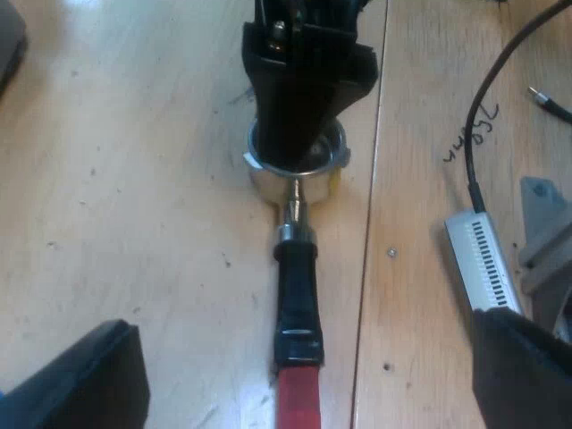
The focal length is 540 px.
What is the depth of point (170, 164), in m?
0.350
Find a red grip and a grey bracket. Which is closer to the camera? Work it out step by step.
Red grip: at (298, 391), depth ~ 27.0 cm
Grey bracket: at (547, 254), depth ~ 31.5 cm
Depths: 27.0 < 31.5
Closer: red grip
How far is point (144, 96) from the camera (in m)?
0.374
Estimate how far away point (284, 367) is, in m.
0.277
